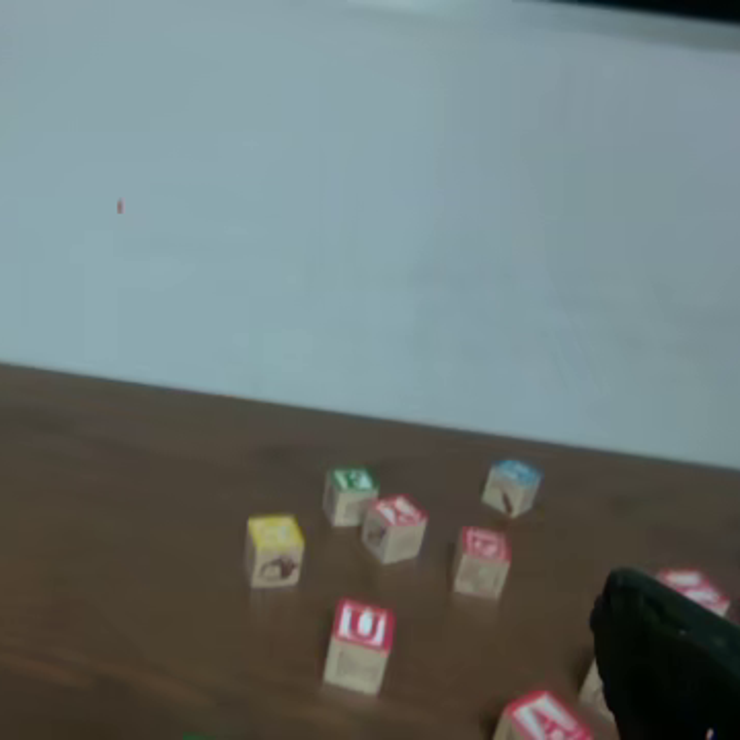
Q1. How far is the red-lettered cube near (479, 551) laterally from where the fingertips are in millimeters? Tell me briefly.
A1. I'd say 122 mm right.

Q2. By how much should the gripper move forward to bring its tips level with the red-lettered cube near (479, 551) in millimeters? Tell me briefly.
A2. Estimated 254 mm.

